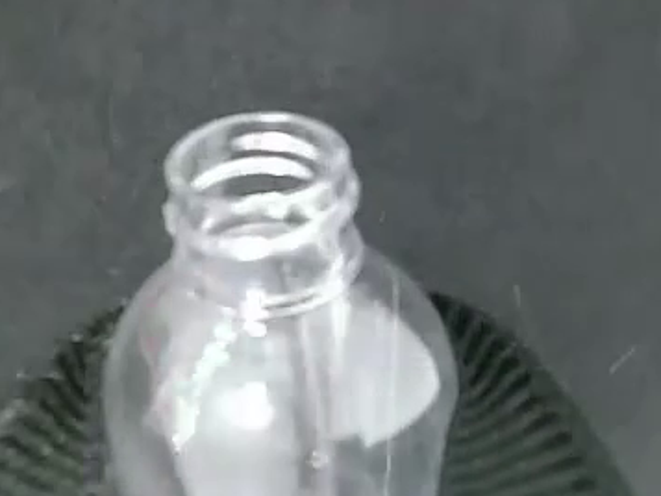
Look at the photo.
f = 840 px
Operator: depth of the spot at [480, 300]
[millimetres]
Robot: 171 millimetres.
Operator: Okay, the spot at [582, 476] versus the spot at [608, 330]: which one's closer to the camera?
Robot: The spot at [582, 476].
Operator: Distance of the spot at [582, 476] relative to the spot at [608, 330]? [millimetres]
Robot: 93 millimetres.
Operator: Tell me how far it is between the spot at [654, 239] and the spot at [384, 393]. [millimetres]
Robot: 86 millimetres.
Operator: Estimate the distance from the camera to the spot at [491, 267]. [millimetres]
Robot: 169 millimetres.
